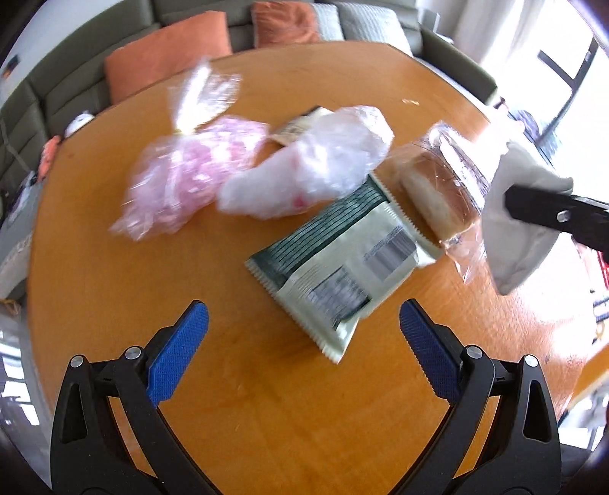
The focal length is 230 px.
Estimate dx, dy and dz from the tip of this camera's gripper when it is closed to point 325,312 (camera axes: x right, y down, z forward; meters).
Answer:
(0.011, 0.005, 0.000)

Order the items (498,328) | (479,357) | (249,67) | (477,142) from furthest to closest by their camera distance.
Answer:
(249,67)
(477,142)
(498,328)
(479,357)

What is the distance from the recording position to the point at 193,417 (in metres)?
0.115

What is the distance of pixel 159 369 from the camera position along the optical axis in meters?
0.060

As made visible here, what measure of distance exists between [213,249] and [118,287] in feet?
0.310

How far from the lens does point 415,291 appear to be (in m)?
0.160

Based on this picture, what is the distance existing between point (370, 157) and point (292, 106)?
168 mm

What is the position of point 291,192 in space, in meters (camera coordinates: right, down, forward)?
(-0.009, -0.030, 0.137)

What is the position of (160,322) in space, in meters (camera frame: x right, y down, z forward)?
(-0.106, 0.057, 0.140)

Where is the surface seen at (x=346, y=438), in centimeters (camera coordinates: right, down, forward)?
(2.6, 13.0, 11.6)

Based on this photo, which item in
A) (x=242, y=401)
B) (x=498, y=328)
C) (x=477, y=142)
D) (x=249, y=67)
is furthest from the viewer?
(x=249, y=67)

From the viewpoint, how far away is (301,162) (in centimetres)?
12.6

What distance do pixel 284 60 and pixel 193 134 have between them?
264mm

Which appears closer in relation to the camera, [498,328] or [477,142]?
[498,328]

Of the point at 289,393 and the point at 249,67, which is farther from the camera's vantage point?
the point at 249,67

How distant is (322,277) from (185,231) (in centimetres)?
11.4

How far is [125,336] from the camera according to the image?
0.132 meters

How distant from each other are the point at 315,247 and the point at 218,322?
82 mm

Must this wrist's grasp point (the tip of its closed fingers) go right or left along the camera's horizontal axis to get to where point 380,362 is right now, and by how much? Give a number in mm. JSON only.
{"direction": "right", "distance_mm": 50}

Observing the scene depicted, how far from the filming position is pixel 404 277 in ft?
0.432

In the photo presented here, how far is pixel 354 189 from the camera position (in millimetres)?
144

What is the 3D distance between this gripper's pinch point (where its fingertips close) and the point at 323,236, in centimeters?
4.3

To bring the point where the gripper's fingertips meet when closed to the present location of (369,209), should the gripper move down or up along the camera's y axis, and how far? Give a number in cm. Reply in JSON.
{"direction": "up", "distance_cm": 5.6}

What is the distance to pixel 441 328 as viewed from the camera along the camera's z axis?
0.080 metres

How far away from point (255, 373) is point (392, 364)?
0.092m

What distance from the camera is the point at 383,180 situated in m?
0.199

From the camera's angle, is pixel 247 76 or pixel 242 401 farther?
pixel 247 76
